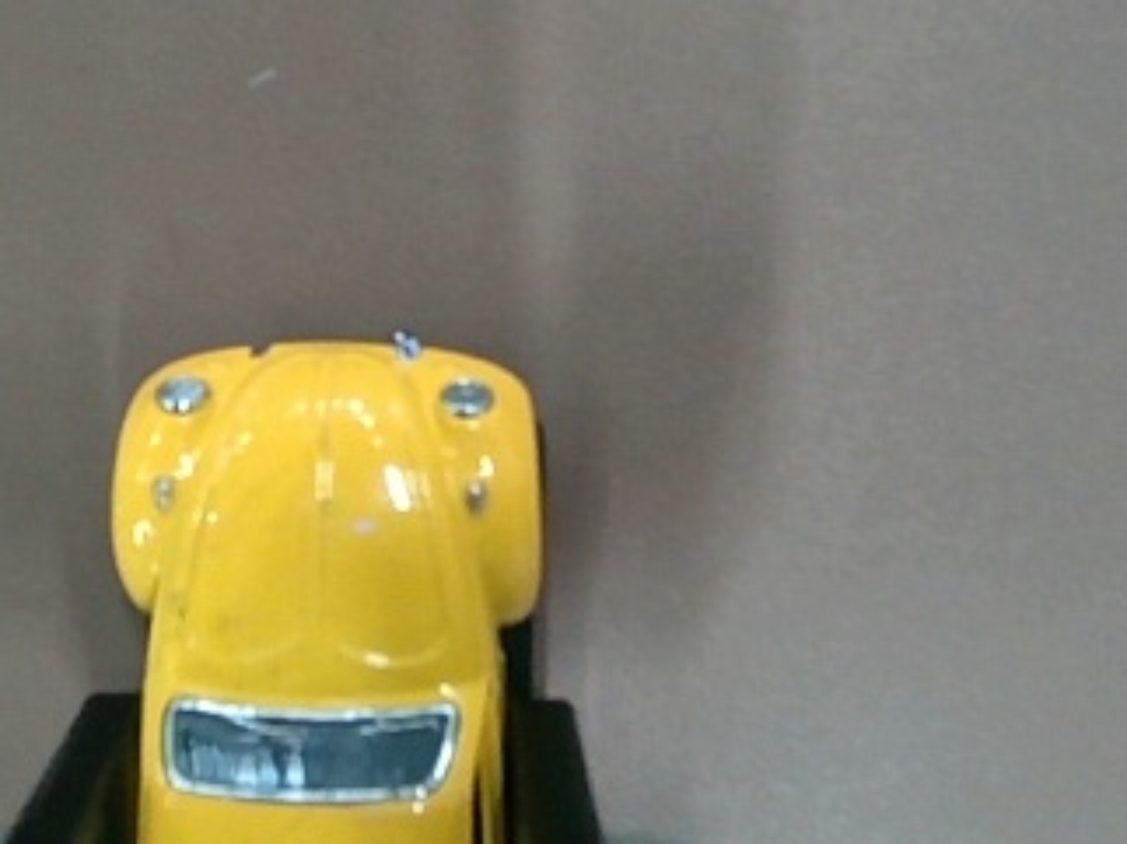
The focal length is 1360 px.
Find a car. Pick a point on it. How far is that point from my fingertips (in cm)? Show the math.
Where the fingertips would meet: pixel (336, 775), depth ~ 16.4 cm
Car: pixel (327, 502), depth ~ 13.4 cm
Forward = object depth - fingertip depth = 13.4 - 16.4 = -3.0 cm
Right of the fingertips ~ 0.1 cm
Down from the fingertips ~ -3.8 cm
Straight-line distance = sqrt(forward**2 + right**2 + down**2) = sqrt((-3.0)**2 + 0.1**2 + (-3.8)**2) = 4.8 cm
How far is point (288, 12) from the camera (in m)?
0.151
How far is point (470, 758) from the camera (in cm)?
13.2
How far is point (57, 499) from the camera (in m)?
0.159
